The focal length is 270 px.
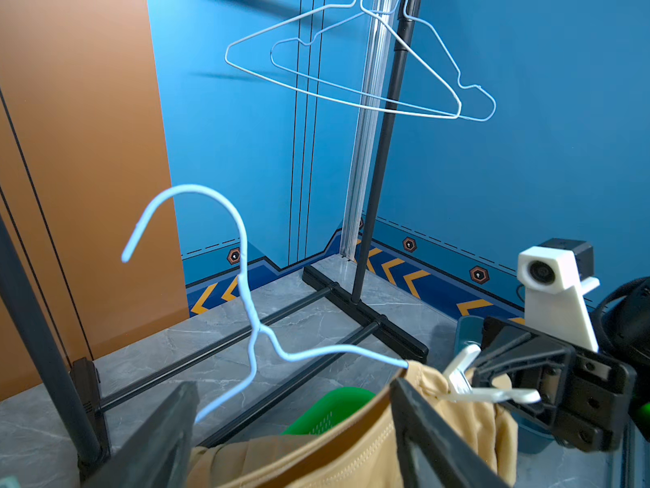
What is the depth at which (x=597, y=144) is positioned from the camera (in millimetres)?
566

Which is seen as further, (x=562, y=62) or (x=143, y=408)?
(x=562, y=62)

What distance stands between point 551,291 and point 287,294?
23.67 inches

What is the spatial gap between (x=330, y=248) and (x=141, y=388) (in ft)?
2.237

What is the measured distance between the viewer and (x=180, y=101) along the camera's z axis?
47.7cm

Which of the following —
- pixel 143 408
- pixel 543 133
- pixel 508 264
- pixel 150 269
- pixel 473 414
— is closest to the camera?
pixel 473 414

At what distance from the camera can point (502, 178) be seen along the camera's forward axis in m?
0.678

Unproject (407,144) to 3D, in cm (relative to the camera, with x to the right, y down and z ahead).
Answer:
(23.1, -27.1, 81.3)

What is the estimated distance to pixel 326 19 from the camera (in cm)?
65.4

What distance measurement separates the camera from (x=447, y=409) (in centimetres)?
22.8

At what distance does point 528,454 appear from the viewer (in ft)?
1.605

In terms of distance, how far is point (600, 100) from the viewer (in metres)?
0.549

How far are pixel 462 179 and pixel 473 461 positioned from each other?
30.13 inches

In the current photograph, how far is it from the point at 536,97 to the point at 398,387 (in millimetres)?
723

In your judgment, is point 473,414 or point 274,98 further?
point 274,98

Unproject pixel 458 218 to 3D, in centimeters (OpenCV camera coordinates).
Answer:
(34.9, -6.5, 77.1)

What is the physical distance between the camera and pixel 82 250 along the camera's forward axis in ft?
1.446
